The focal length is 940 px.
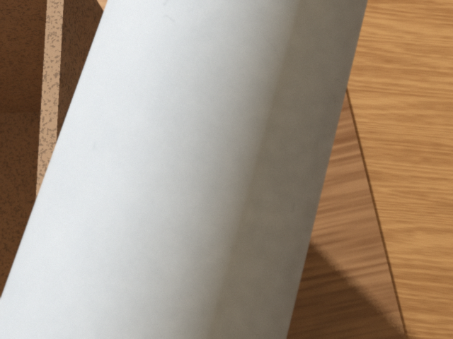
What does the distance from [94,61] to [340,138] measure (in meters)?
0.419

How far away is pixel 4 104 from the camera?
66.8 centimetres

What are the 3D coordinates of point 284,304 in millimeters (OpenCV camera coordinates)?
(14, 33, 231)

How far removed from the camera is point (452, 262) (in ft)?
2.037

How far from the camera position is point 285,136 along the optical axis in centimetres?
23.2

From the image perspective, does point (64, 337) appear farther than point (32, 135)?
No

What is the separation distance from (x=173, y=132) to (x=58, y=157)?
36mm

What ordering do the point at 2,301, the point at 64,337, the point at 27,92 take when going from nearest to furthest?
the point at 64,337 → the point at 2,301 → the point at 27,92

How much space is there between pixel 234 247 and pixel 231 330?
19 millimetres

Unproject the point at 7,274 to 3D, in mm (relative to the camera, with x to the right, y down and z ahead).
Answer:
(-152, 73, 655)

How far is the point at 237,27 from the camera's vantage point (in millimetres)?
232

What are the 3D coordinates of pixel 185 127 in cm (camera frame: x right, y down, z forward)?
(-1.0, -1.0, 22.2)

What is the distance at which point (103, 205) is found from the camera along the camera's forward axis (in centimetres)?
21.6

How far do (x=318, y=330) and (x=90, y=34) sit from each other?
0.820ft

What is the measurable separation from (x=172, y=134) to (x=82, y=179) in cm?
2.4

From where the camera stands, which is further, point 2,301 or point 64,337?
point 2,301

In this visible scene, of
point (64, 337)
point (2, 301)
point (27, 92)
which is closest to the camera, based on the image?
point (64, 337)

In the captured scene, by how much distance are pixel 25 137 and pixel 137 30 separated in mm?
458

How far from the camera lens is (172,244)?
0.694 feet

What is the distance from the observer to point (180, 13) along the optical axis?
0.769 feet

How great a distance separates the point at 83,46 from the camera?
492 millimetres

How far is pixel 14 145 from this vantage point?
679 mm

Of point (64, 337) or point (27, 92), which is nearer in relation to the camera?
point (64, 337)
